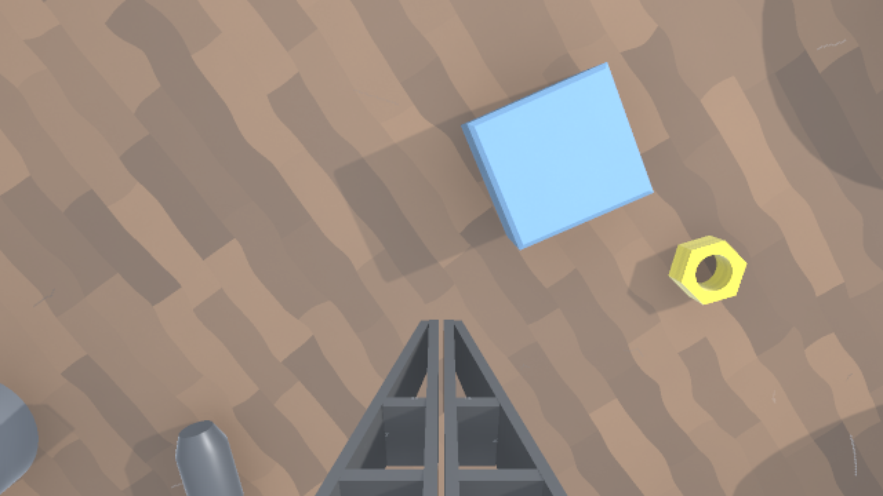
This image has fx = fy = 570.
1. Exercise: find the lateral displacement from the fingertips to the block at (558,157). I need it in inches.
Probably 1.3 in right.
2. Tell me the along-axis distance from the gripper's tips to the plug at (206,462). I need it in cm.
Approximately 3.2 cm.
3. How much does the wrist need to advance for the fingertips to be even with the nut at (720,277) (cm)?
About 6.9 cm.
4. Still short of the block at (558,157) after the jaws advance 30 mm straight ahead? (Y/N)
Y
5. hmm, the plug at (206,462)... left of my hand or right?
Left for the plug at (206,462).
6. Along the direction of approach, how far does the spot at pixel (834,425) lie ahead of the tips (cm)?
About 5.5 cm, forward only.
